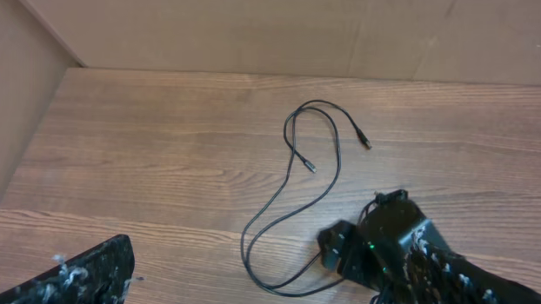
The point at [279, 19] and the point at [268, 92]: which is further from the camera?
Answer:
point at [268, 92]
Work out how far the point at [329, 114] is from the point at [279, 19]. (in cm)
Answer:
22.4
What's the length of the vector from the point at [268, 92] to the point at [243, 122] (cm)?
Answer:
9.8
